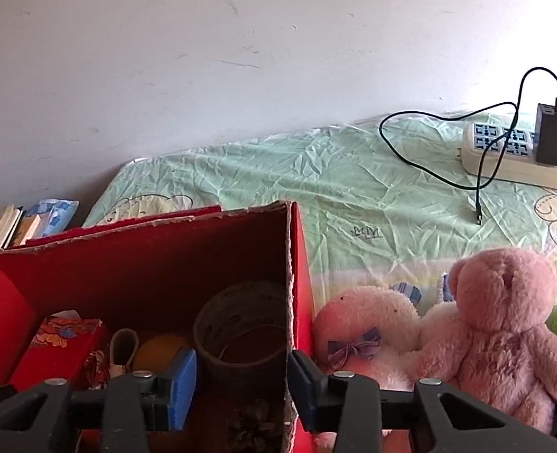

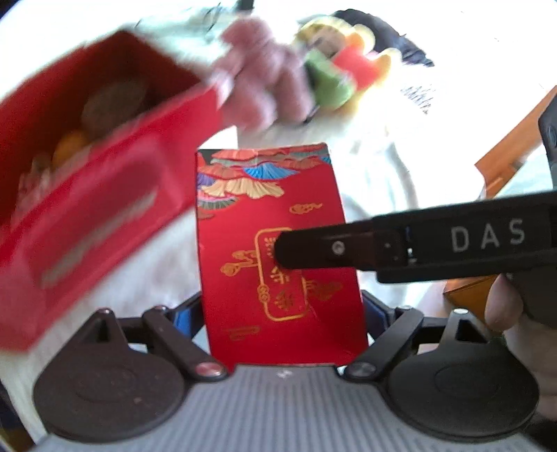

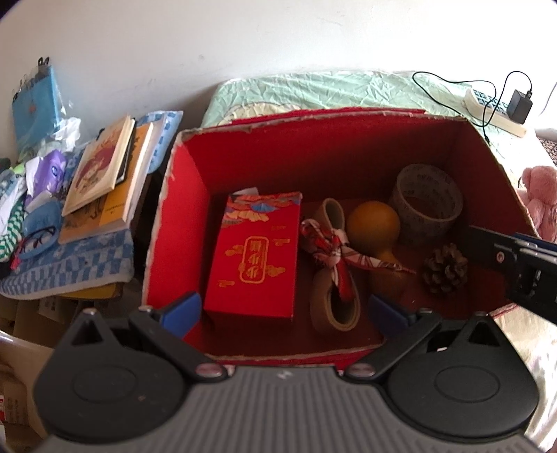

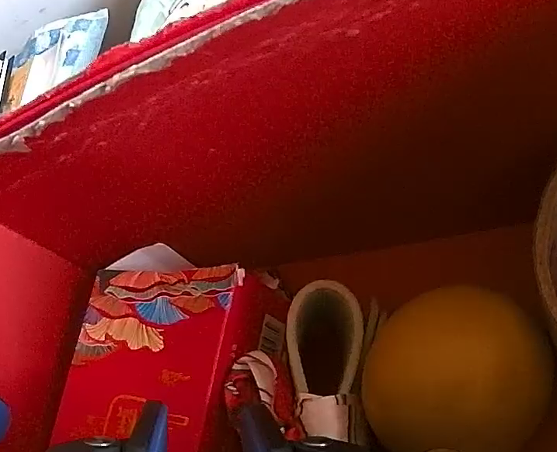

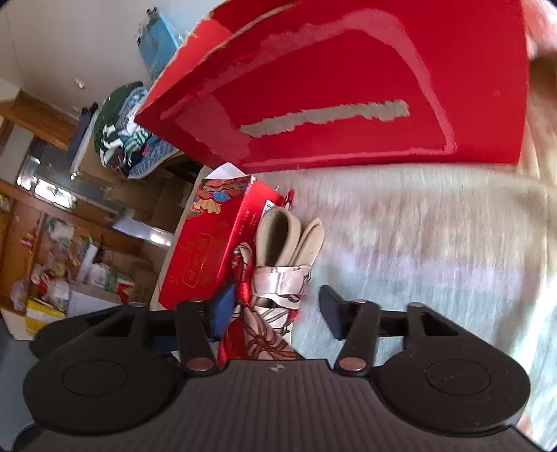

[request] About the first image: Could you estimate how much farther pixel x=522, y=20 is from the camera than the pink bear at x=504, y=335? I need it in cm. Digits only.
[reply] 28
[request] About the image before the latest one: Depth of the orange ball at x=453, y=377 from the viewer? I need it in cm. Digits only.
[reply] 15
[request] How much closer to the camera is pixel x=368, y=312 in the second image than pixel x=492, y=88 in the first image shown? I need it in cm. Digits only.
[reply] 44
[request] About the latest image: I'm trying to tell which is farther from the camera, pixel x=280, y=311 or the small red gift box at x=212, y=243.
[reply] small red gift box at x=212, y=243
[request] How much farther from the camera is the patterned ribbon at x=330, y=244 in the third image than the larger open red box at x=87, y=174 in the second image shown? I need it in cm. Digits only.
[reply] 12
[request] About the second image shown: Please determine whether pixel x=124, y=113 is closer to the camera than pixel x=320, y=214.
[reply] no
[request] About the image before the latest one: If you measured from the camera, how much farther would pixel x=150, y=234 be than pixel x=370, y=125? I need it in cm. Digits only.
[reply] 7
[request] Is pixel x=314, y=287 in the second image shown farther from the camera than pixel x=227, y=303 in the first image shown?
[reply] no
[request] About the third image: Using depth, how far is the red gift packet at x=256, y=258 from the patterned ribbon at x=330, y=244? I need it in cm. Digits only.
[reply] 7
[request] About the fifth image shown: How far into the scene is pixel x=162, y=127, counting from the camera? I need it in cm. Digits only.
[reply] 21
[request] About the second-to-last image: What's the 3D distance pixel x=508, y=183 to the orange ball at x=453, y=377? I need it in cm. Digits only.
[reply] 7
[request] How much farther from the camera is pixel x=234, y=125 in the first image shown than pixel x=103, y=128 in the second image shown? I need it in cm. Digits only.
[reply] 43
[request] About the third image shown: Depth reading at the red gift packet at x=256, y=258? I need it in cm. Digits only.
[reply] 24
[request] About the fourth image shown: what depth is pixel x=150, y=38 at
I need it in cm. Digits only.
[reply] 15
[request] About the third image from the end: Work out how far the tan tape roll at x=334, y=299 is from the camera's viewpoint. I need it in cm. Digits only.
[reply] 23
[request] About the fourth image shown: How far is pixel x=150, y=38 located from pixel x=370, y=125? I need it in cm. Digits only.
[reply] 7
